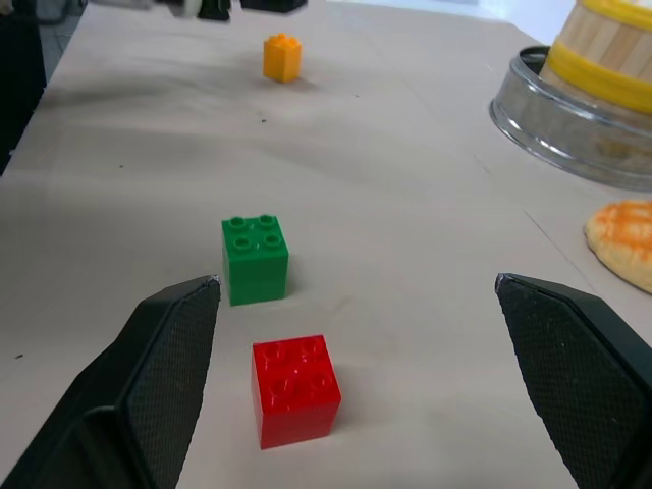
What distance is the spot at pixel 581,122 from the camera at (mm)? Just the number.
385
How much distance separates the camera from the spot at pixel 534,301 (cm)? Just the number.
8
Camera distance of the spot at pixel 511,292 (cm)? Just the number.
9
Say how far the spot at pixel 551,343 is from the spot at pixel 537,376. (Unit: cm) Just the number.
1
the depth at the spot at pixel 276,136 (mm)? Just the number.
354
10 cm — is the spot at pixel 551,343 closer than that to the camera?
yep
